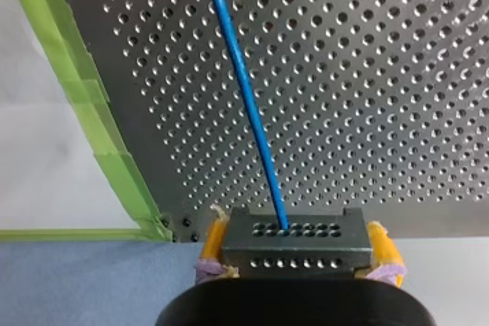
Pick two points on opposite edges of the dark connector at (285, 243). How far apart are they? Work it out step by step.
Actual span: about 4.1 cm
Edges: (222, 243), (370, 243)
Span in pixels = 370 - 222 = 148 px
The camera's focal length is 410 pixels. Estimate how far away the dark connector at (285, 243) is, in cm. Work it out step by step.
Distance = focal length * actual span / span in pixels = 410 * 4.1 / 148 = 11.4 cm
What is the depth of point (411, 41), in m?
0.336
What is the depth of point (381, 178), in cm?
43.9
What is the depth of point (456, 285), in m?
0.593
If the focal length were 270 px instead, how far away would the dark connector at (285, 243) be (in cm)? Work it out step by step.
Distance = focal length * actual span / span in pixels = 270 * 4.1 / 148 = 7.5 cm
